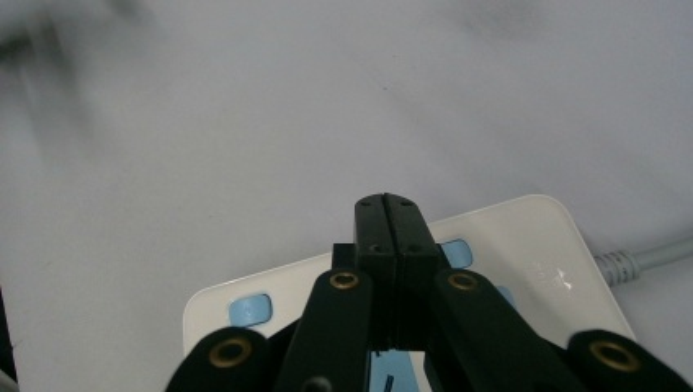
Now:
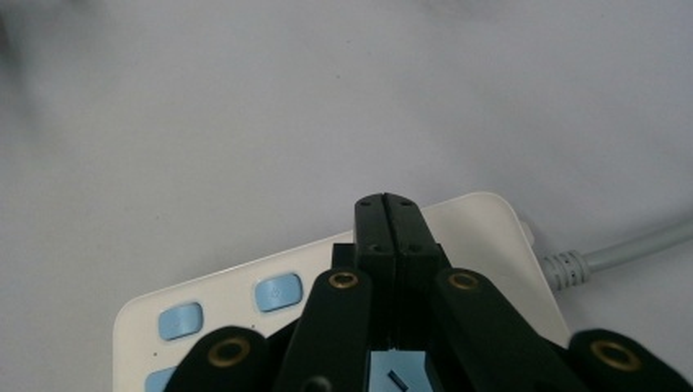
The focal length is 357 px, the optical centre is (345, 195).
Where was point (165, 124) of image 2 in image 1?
[217, 129]
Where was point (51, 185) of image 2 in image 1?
[105, 184]
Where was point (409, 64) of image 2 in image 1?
[454, 78]
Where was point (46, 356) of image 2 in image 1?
[105, 347]
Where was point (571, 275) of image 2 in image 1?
[622, 272]
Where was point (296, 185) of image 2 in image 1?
[348, 188]
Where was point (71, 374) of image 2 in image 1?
[129, 364]
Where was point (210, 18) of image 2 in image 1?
[258, 31]
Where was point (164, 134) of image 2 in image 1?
[216, 138]
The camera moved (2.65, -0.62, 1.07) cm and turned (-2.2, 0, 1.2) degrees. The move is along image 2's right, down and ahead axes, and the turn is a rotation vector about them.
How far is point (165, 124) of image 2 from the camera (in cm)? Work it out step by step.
Match in image 1: (217, 129)
Lens distortion: small
With the camera's turn undone = (217, 129) rotated by (2.2, 0, -1.2) degrees = (214, 117)
Disparity in x = 214 - 165 = 49 px
Pixels from centre = 214 - 345 = -131 px
Depth = (focal length * move right - pixels from centre * move ahead) / disparity = (357 * 2.65 - (-131) * 1.07) / 49 = (946.05 - (-140.17)) / 49 = 1086.22 / 49 = 22.2 cm
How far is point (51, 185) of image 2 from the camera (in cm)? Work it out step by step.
Match in image 1: (105, 184)
Lens distortion: small
With the camera's turn undone = (105, 184) rotated by (2.2, 0, -1.2) degrees = (104, 175)
Disparity in x = 104 - 51 = 53 px
Pixels from centre = 104 - 345 = -241 px
Depth = (focal length * move right - pixels from centre * move ahead) / disparity = (357 * 2.65 - (-241) * 1.07) / 53 = (946.05 - (-257.87)) / 53 = 1203.92 / 53 = 22.7 cm
